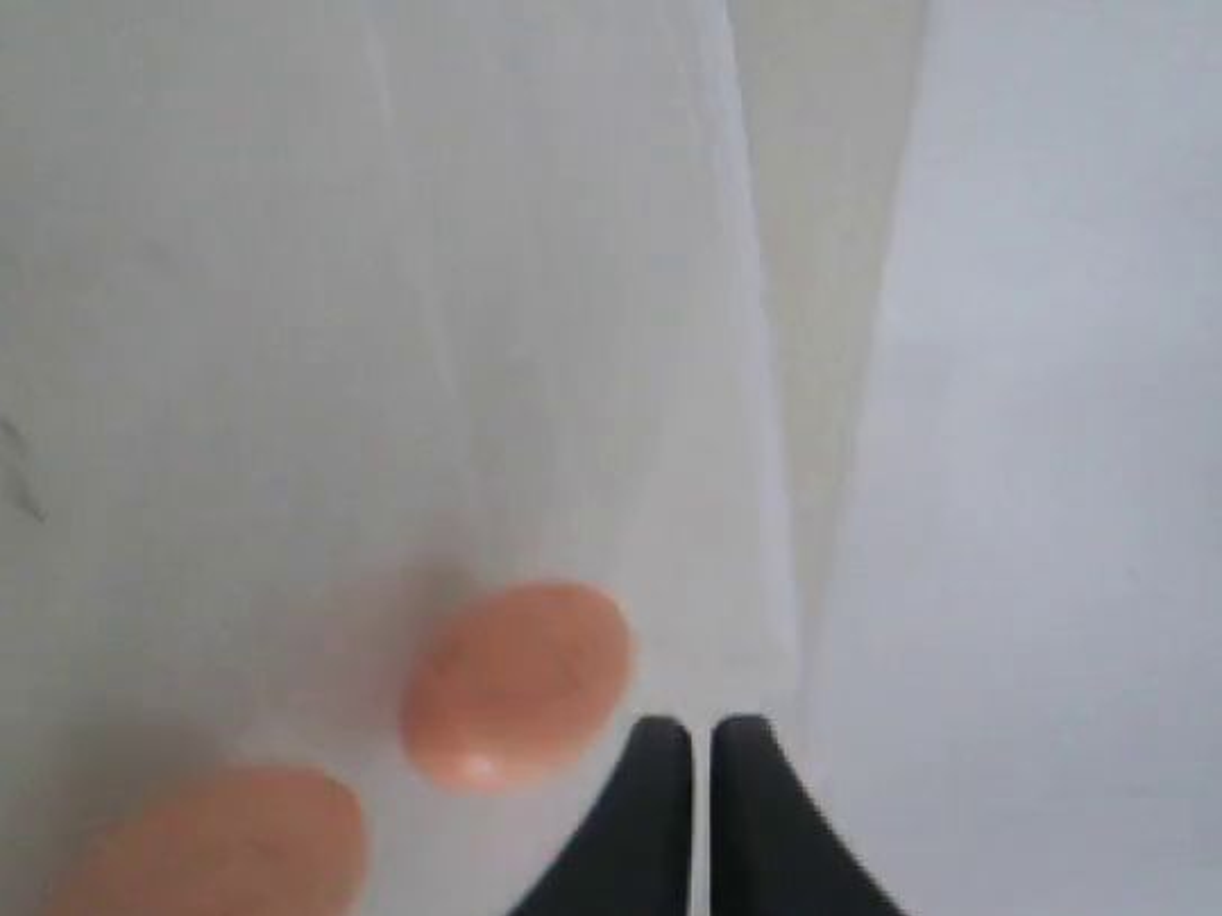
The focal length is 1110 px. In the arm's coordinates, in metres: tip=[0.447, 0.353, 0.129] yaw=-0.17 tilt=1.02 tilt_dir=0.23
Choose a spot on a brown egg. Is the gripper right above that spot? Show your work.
Brown egg: at (196, 912)
Going straight down, the gripper lands at: (65, 663)
Gap right in the image ≈ 0.001 m
Gap up in the image ≈ -0.034 m
Image right, in the arm's axes = (cos(yaw), sin(yaw)) = (cos(-0.17), sin(-0.17)) = (0.986, -0.169)
Image up, in the arm's axes = (-sin(yaw), cos(yaw)) = (0.169, 0.986)
Move = gap right * image right + gap up * image up = 0.001 * (0.986, -0.169) + (-0.034) * (0.169, 0.986) = (-0.005, -0.034) m
New position = tip + move = (0.447, 0.353) + (-0.005, -0.034) = (0.442, 0.319) m
Distance to move = sqrt((-0.005)^2 + (-0.034)^2) = 0.034 m
Lined up (within 0.02 m)? 0.034 >= 0.02, so no
